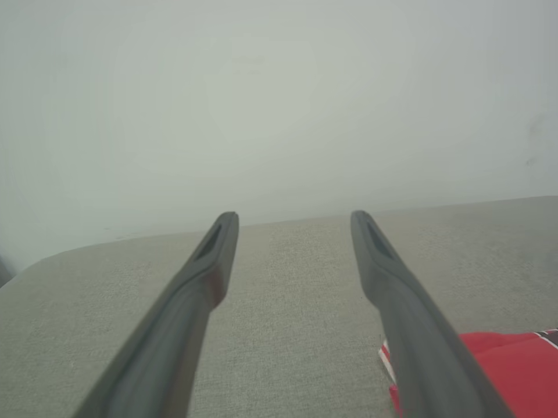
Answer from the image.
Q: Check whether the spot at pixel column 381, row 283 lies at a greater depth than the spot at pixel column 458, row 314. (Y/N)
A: N.
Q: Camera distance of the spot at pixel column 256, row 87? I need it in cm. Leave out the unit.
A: 59.8
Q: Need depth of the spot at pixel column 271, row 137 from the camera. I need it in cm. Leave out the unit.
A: 64.2
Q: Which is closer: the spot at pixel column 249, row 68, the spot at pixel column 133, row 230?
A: spot at pixel column 249, row 68
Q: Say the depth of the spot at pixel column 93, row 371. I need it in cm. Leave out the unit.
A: 26.9
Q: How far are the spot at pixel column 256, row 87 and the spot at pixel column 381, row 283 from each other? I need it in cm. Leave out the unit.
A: 59.8
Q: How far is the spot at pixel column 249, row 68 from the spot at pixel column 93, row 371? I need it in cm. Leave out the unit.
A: 54.9
